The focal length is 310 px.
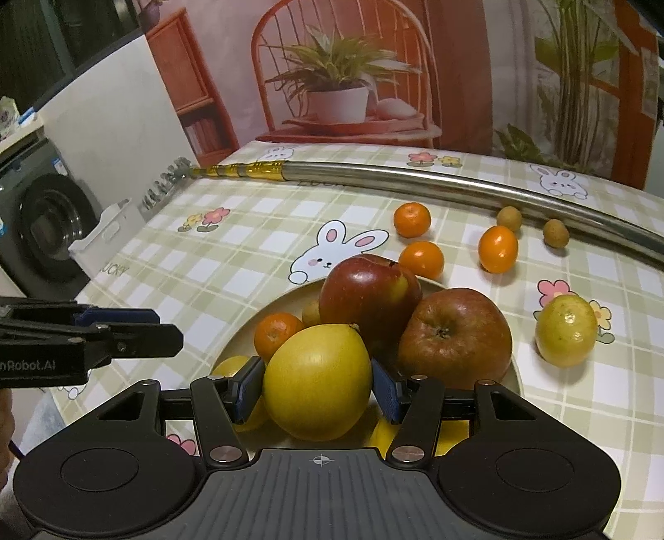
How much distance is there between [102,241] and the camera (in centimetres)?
99.9

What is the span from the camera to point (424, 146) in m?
0.613

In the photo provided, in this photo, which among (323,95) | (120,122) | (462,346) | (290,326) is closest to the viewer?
(462,346)

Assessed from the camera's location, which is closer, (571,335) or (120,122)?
(571,335)

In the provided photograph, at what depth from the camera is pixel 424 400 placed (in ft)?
0.261

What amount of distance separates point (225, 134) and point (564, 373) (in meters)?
0.923

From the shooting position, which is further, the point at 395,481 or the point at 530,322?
the point at 530,322

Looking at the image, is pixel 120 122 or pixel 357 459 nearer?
pixel 357 459

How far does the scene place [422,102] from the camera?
1.759ft

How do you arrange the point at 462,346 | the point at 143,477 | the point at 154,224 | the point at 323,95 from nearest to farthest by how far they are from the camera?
the point at 143,477, the point at 462,346, the point at 154,224, the point at 323,95

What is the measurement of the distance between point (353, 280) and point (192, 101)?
867 mm

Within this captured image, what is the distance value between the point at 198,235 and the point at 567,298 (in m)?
0.416

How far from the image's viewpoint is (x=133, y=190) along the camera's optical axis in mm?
1274

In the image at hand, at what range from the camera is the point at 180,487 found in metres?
0.044

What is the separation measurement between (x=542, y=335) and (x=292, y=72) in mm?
710

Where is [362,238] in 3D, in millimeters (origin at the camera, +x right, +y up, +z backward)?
(45, 52, -310)

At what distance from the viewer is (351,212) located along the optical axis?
0.344 metres

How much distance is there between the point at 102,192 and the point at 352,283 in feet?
5.221

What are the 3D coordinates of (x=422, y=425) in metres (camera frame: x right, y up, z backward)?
(0.025, -0.033, -0.067)

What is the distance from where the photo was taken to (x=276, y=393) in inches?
4.58

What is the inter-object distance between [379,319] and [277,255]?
0.179 metres

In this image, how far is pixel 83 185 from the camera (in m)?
1.159

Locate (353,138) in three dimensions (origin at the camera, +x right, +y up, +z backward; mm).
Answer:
(84, 356, -666)
